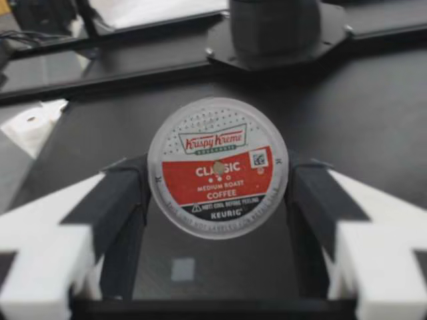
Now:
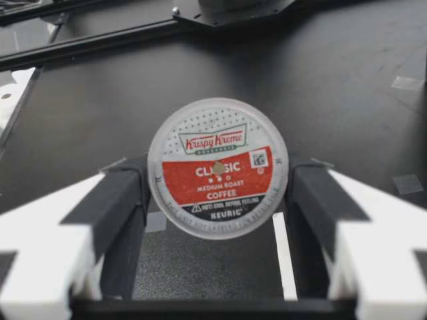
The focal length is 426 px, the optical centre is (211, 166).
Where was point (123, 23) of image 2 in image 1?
[155, 60]
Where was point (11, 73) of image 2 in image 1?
[41, 103]
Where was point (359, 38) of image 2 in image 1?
[396, 90]
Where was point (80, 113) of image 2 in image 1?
[108, 150]
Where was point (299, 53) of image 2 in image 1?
[334, 102]
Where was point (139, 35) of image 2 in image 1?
[171, 74]
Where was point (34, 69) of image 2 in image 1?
[66, 101]
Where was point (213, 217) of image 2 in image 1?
moved
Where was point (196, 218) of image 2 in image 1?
moved
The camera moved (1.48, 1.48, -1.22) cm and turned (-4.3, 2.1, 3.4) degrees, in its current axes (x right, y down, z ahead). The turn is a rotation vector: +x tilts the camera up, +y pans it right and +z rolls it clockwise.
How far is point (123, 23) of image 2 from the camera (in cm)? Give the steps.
In image 1: (155, 60)
Lens distortion: small
Without the rotation = (155, 60) rotated by (4.3, -2.1, -3.4) degrees = (130, 29)
Shift in x = 130 - 123 = 7 px, too small to triangulate
Depth ≈ 67.7 cm
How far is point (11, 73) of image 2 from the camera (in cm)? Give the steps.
In image 1: (41, 103)
Lens distortion: small
Without the rotation = (41, 103) rotated by (4.3, -2.1, -3.4) degrees = (16, 80)
Shift in y = 80 - 73 = 7 px, too small to triangulate
Depth ≈ 64.1 cm
